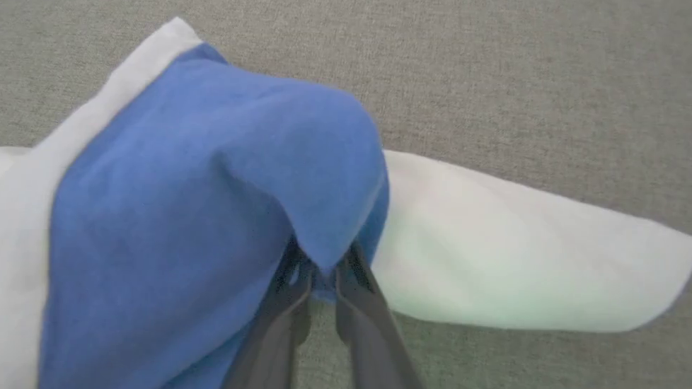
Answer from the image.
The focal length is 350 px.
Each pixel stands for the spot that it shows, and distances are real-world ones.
[request] Based on this photo, what's the distance between the point at (656, 40) and the point at (602, 85)?
[reply] The distance is about 6.0 cm.
[request] Based on this photo, what's the distance between the point at (213, 3) and the point at (598, 37)?
[reply] The distance is about 22.5 cm.
[request] Based on this photo, what's the distance between the point at (77, 104) and the point at (7, 66)?
[reply] The distance is about 6.3 cm.
[request] What's farther from the viewpoint: the point at (656, 40) or the point at (77, 104)?
[reply] The point at (656, 40) is the farther one.
[request] Checking: how far is the point at (410, 32) from my camera right now?
[reply] The point at (410, 32) sits about 19.7 cm away.
[request] i need the depth for the point at (598, 37)
[reply] Somewhere near 20.3 cm.
[request] Tell me the distance from the camera to the point at (7, 66).
[reply] The depth is 18.0 cm.
